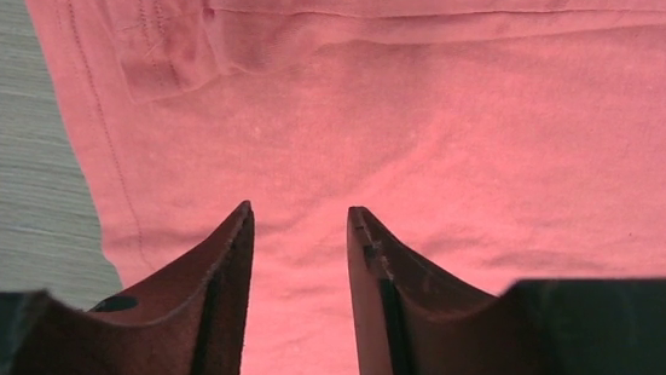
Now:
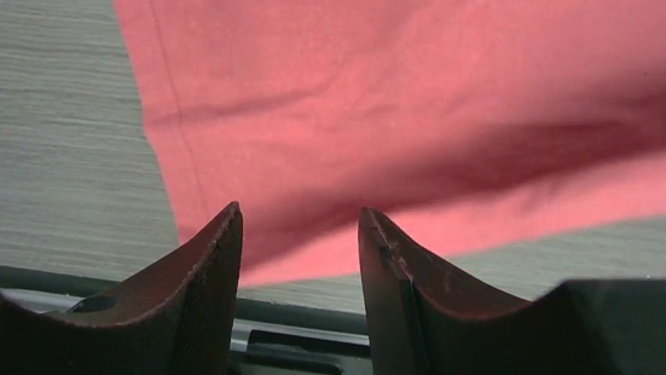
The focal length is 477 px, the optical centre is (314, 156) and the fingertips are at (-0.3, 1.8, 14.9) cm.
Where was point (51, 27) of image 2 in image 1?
[4, 144]
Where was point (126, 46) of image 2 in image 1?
[82, 170]
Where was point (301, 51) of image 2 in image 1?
[267, 189]
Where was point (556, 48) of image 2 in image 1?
[539, 207]
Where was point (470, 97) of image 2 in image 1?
[446, 243]
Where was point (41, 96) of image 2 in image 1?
out of view
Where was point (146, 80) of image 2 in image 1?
[105, 203]
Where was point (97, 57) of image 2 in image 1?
[53, 175]
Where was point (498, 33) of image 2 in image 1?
[478, 187]
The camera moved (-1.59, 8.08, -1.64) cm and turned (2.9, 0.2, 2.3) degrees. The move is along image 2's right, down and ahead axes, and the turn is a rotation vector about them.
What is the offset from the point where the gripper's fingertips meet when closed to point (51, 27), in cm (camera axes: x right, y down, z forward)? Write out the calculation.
Match in image 1: (4, 144)
Lens distortion: small
With the camera's turn undone = (4, 144) rotated by (-2.9, -0.2, -2.3) degrees = (2, 181)
Disparity in y = 181 - 27 = 154 px
Pixels from centre = 181 - 156 = 25 px
Depth = (focal length * move down - pixels from centre * move ahead) / disparity = (477 * 8.08 - 25 * (-1.64)) / 154 = (3854.16 - (-41)) / 154 = 3895.16 / 154 = 25.3 cm
Right of the camera ≈ -14.1 cm
Down from the camera ≈ -6.9 cm
Offset = (right, down, depth) - fingertips = (-14.1, -6.9, 25.3) - (-0.3, 1.8, 14.9) = (-13.8, -8.7, 10.4) cm
Would the fingertips close on that exact spot? no
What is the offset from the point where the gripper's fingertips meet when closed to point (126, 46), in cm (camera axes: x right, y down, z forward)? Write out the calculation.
Match in image 1: (82, 170)
Lens distortion: small
With the camera's turn undone = (82, 170) rotated by (-2.9, -0.2, -2.3) degrees = (80, 204)
Disparity in y = 204 - 46 = 158 px
Pixels from centre = 204 - 156 = 48 px
Depth = (focal length * move down - pixels from centre * move ahead) / disparity = (477 * 8.08 - 48 * (-1.64)) / 158 = (3854.16 - (-78.72)) / 158 = 3932.88 / 158 = 24.9 cm
Right of the camera = (x - centre x) * depth / focal length = (126 - 314) * 24.9 / 477 = -9.8 cm
Down from the camera = (y - centre y) * depth / focal length = (46 - 156) * 24.9 / 477 = -5.7 cm
Offset = (right, down, depth) - fingertips = (-9.8, -5.7, 24.9) - (-0.3, 1.8, 14.9) = (-9.5, -7.5, 10.0) cm
Would the fingertips close on that exact spot? no
